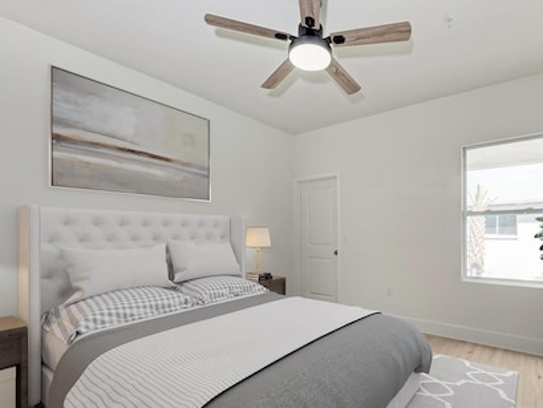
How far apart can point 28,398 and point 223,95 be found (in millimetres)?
3092

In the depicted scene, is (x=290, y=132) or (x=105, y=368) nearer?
(x=105, y=368)

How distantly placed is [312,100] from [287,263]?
232 centimetres

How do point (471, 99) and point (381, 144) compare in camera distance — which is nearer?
point (471, 99)

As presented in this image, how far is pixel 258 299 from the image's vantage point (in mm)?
2782

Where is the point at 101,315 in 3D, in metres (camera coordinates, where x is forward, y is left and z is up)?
(2.20, 1.06, -0.73)

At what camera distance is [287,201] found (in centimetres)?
486

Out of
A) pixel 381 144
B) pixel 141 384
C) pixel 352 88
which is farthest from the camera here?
pixel 381 144

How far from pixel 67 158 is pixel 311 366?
2618mm

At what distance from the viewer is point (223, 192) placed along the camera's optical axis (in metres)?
4.03

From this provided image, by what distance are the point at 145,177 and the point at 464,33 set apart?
10.1 ft

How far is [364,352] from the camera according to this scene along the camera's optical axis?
5.23ft

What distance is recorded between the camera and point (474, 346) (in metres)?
2.92

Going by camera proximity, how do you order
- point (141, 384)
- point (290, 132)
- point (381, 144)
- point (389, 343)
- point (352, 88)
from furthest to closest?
point (290, 132) > point (381, 144) > point (352, 88) > point (389, 343) > point (141, 384)

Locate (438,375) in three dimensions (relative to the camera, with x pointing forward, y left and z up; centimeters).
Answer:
(234, -141, -145)

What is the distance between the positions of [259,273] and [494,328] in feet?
9.08

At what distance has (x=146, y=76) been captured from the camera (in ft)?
11.4

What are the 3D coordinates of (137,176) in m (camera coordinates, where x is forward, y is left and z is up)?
(3.32, 1.22, 0.24)

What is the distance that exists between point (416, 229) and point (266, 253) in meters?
2.03

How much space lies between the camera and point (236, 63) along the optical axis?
3.06m

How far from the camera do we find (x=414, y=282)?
3539 mm

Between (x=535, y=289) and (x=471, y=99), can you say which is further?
(x=471, y=99)

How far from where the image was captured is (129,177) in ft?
10.7
